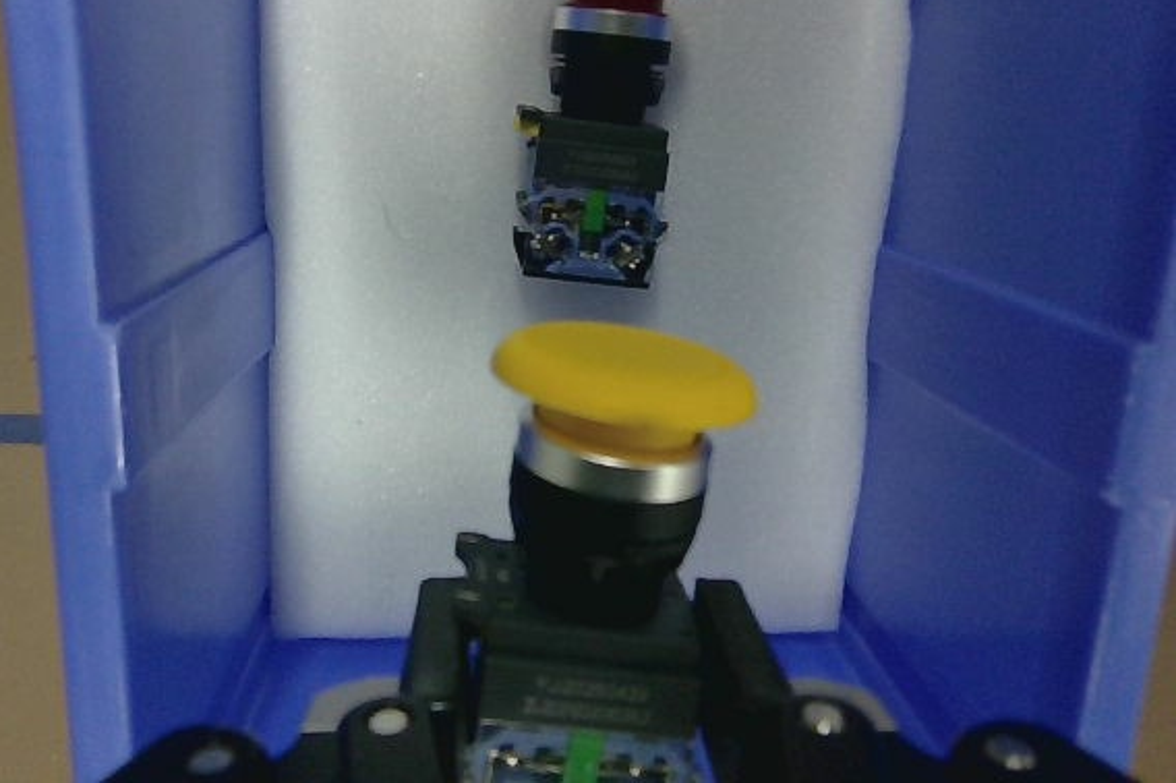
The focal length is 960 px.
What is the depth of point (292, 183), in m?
0.248
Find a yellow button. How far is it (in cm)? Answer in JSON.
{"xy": [607, 373], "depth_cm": 14.7}
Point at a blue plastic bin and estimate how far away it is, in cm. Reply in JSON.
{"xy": [1007, 564], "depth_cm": 20.4}
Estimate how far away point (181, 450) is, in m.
0.194
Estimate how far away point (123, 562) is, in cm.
16.6
